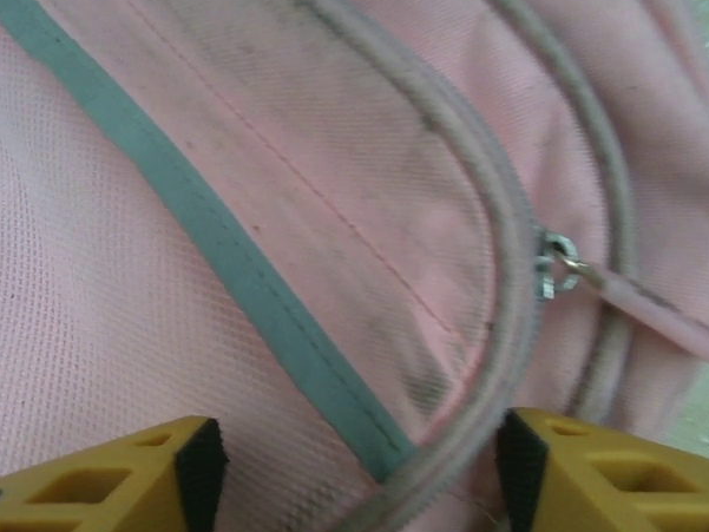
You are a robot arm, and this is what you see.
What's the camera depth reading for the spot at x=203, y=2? Around 12.0 cm.
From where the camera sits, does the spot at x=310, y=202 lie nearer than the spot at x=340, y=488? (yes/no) No.
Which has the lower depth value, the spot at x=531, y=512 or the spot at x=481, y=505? The spot at x=531, y=512.
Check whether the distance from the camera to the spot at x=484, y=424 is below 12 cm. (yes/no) Yes.
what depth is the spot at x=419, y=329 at 9.8 cm, roughly.
